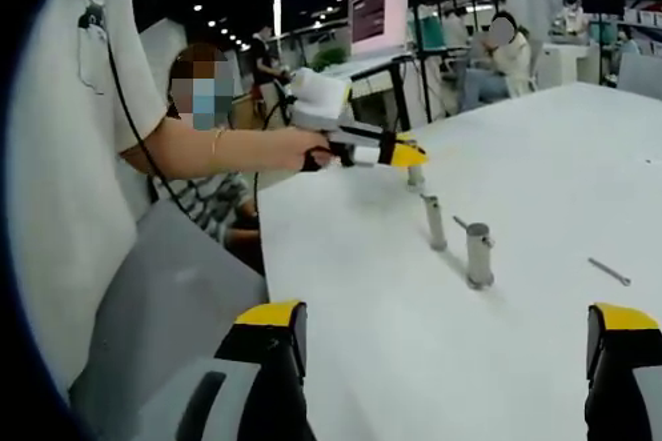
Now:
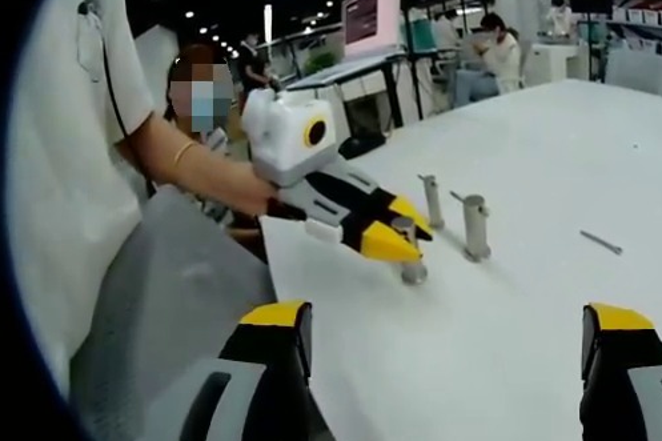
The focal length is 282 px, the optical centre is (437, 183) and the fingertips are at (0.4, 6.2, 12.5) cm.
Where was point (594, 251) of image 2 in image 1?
[601, 280]
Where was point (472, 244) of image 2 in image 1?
[475, 272]
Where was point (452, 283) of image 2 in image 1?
[452, 309]
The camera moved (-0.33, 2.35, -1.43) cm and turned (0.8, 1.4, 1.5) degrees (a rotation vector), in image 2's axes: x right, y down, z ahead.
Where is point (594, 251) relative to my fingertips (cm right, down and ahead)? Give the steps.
In image 1: (601, 280)
Lens distortion: too large to triangulate
Depth by eye ~ 24.8 cm
Right of the camera ~ 15.8 cm
Down from the camera ~ 6.8 cm
From the fingertips = (right, down, depth) - fingertips = (15.8, 6.8, 24.8) - (0.4, 6.2, 12.5) = (15.4, 0.6, 12.3) cm
If I closed now, would that point be between the fingertips? no
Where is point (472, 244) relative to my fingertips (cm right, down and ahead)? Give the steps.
In image 1: (475, 272)
Lens distortion: small
With the camera's turn undone = (475, 272) rotated by (-0.8, -1.4, -1.5) degrees = (471, 275)
Disparity in y = 275 - 244 = 31 px
Pixels from centre = 275 - 183 = 92 px
Depth = (focal length * move down - pixels from centre * move ahead) / disparity = (282 * 2.35 - 92 * (-1.43)) / 31 = (662.7 - (-131.56)) / 31 = 794.26 / 31 = 25.6 cm
Right of the camera = (x - centre x) * depth / focal length = (472 - 437) * 25.6 / 282 = 3.2 cm
Down from the camera = (y - centre y) * depth / focal length = (244 - 183) * 25.6 / 282 = 5.5 cm
From the fingertips = (right, down, depth) - fingertips = (3.2, 5.5, 25.6) - (0.4, 6.2, 12.5) = (2.8, -0.7, 13.1) cm
If I closed now, would that point be between the fingertips? no
